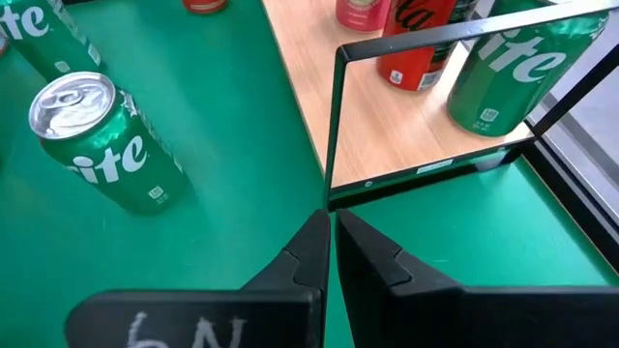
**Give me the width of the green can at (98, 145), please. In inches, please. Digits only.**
2.5

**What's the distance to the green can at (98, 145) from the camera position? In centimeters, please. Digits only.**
20.1

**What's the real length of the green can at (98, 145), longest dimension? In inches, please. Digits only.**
5.1

